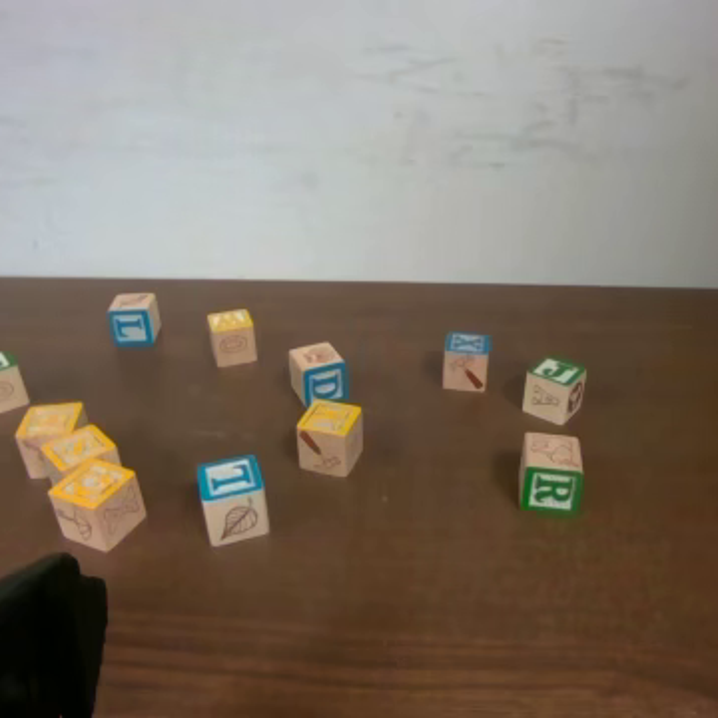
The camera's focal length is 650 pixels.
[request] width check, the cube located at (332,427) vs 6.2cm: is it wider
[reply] no
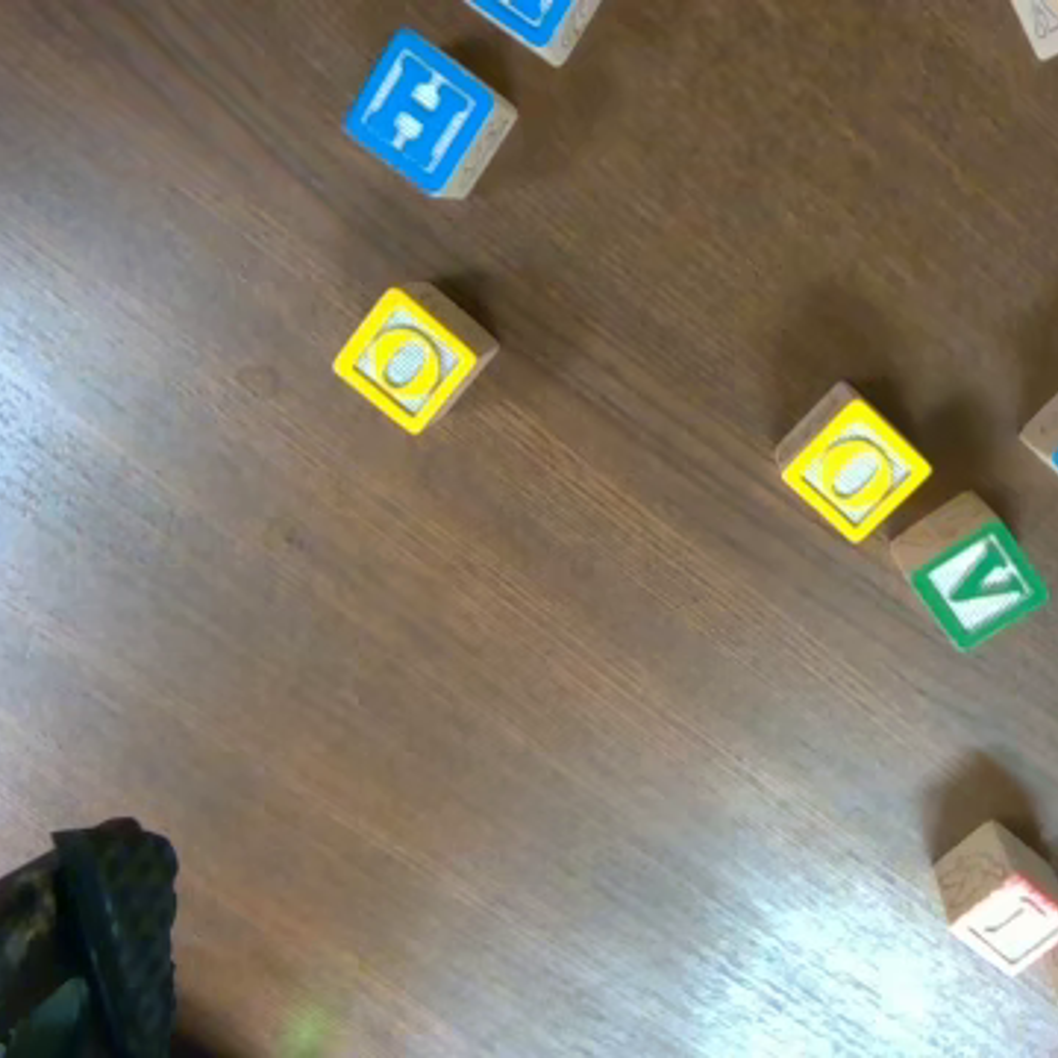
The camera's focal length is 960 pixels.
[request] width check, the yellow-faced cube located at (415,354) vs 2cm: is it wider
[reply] yes
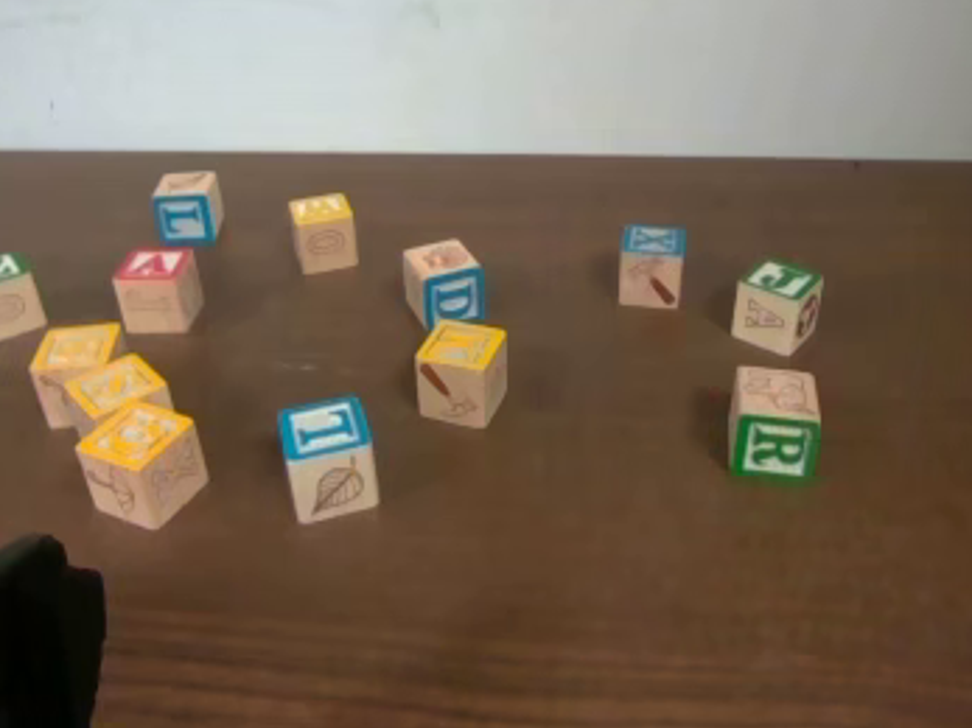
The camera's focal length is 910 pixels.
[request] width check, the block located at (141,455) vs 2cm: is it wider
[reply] yes
